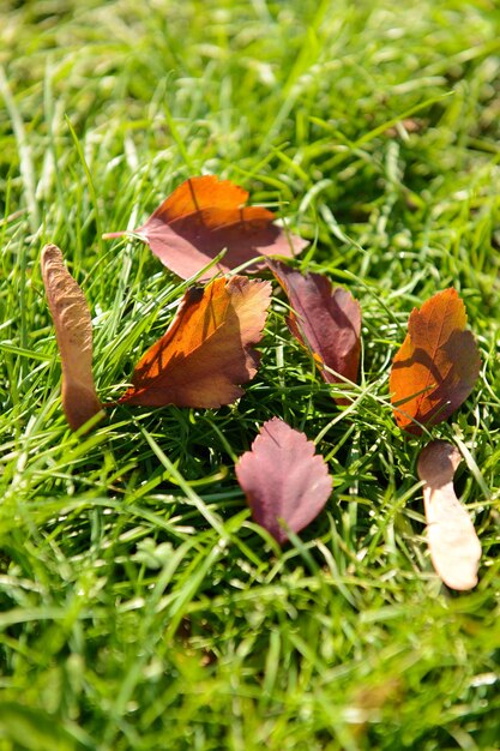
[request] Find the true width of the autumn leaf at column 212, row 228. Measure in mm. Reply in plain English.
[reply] Roughly 21 mm.
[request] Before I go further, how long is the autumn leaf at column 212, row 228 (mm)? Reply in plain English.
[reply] around 42 mm
